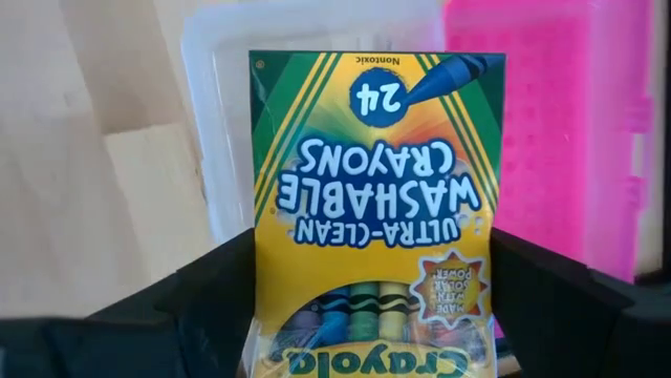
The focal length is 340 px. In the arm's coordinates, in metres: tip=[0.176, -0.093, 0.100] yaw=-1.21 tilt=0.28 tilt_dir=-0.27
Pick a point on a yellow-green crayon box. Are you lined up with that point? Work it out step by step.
Yellow-green crayon box: at (373, 189)
Going straight down, the gripper lands at: (365, 247)
Offset right in the image ≈ -0.004 m
Offset up in the image ≈ 0.022 m
Image right, in the arm's axes = (cos(yaw), sin(yaw)) = (cos(-1.21), sin(-1.21)) = (0.353, -0.936)
Image up, in the arm's axes = (-sin(yaw), cos(yaw)) = (0.936, 0.353)
Move = offset right × image right + offset up × image up = -0.004 × (0.353, -0.936) + 0.022 × (0.936, 0.353) = (0.019, 0.012) m
Target = tip + move = (0.176, -0.093) + (0.019, 0.012) = (0.195, -0.081) m
Length of the move = √(0.019² + 0.012²) = 0.022 m
Lined up (within 0.02 m)? 0.022 ≥ 0.02, so no
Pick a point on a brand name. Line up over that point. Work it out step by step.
Brand name: at (375, 362)
Going straight down, the gripper lands at: (365, 247)
Offset right in the image ≈ -0.003 m
Offset up in the image ≈ -0.025 m
Image right, in the arm's axes = (cos(yaw), sin(yaw)) = (cos(-1.21), sin(-1.21)) = (0.353, -0.936)
Image up, in the arm's axes = (-sin(yaw), cos(yaw)) = (0.936, 0.353)
Move = offset right × image right + offset up × image up = -0.003 × (0.353, -0.936) + (-0.025) × (0.936, 0.353) = (-0.024, -0.006) m
Target = tip + move = (0.176, -0.093) + (-0.024, -0.006) = (0.152, -0.099) m
Length of the move = √((-0.024)² + (-0.006)²) = 0.025 m
Already lined up (within 0.02 m)? 0.025 ≥ 0.02, so no
